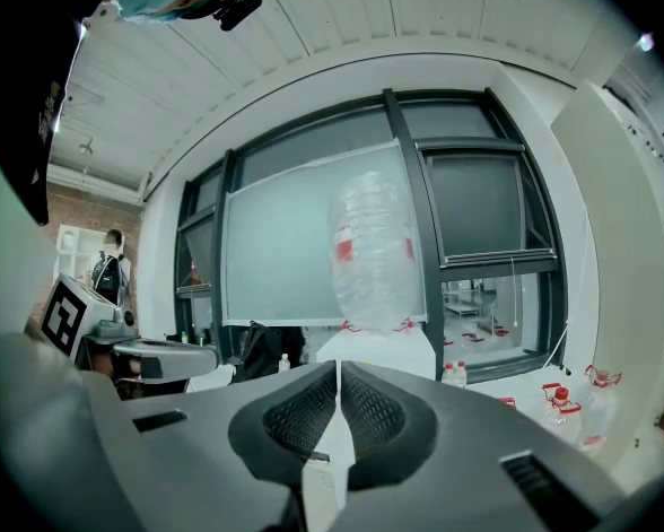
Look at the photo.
- I'd like to know which is nearer the camera: the spot at (478, 383) or the spot at (303, 202).
- The spot at (478, 383).
- What is the distance between the camera and the spot at (268, 235), in m?
- 1.39 m.
- Depth estimate for the spot at (254, 343), please. Give it in m.
- 1.03 m.
